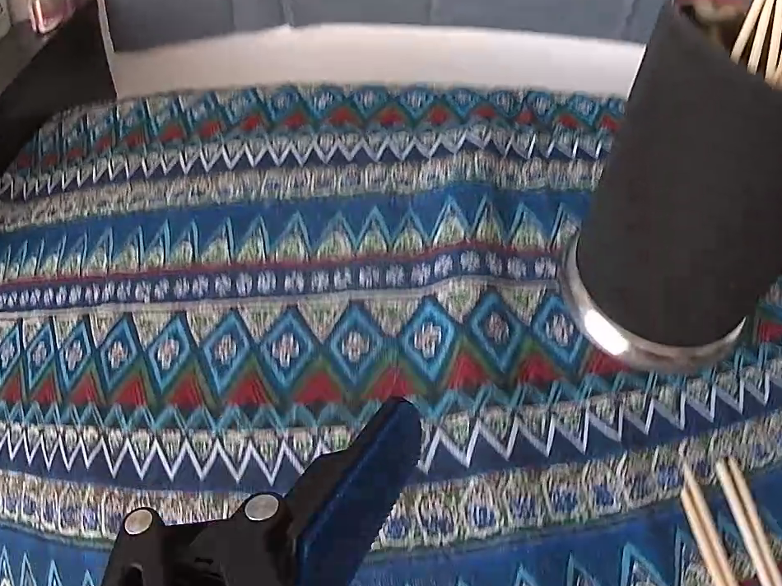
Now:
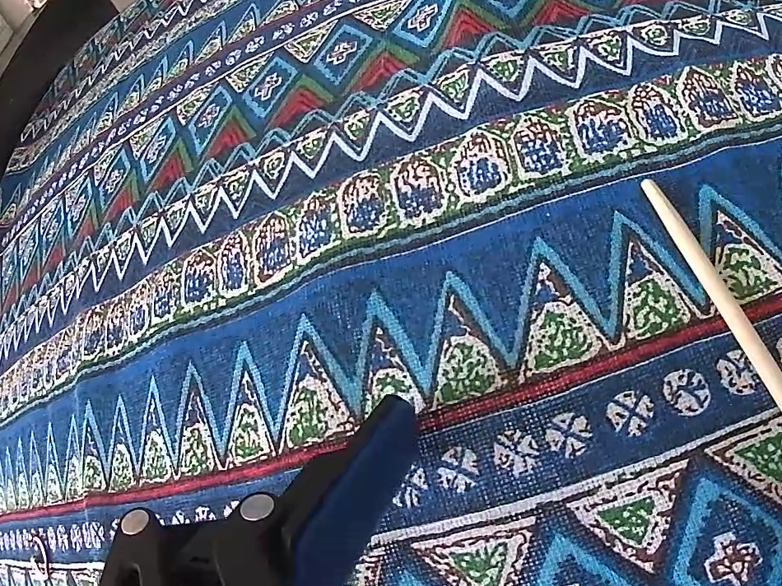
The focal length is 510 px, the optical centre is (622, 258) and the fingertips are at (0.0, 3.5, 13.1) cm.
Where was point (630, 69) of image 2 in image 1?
[586, 446]
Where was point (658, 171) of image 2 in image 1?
[599, 531]
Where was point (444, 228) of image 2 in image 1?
[456, 550]
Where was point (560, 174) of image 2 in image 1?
[536, 525]
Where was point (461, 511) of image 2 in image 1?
out of view
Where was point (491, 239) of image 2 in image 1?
[490, 563]
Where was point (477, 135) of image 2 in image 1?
[479, 484]
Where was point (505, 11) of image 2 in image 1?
[497, 360]
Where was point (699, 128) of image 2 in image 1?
[628, 502]
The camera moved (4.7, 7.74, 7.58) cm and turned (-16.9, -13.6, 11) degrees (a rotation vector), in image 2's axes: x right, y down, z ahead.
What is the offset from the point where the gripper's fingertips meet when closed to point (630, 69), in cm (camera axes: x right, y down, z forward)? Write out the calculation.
In image 1: (586, 446)
Lens distortion: too large to triangulate
Depth by eye: about 16.2 cm
Right of the camera: about 0.3 cm
Down from the camera: about -6.3 cm
From the fingertips = (right, down, depth) - fingertips = (0.3, -6.3, 16.2) - (0.0, 3.5, 13.1) = (0.3, -9.8, 3.1) cm
Between the fingers? no
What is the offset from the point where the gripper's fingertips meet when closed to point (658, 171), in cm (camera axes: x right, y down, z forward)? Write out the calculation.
In image 1: (599, 531)
Lens distortion: too large to triangulate
Depth by eye: about 14.5 cm
Right of the camera = (x - centre x) * depth / focal length = (658 - 622) * 14.5 / 510 = 1.0 cm
Down from the camera = (y - centre y) * depth / focal length = (171 - 258) * 14.5 / 510 = -2.5 cm
From the fingertips = (right, down, depth) - fingertips = (1.0, -2.5, 14.5) - (0.0, 3.5, 13.1) = (1.0, -6.0, 1.4) cm
Between the fingers? no
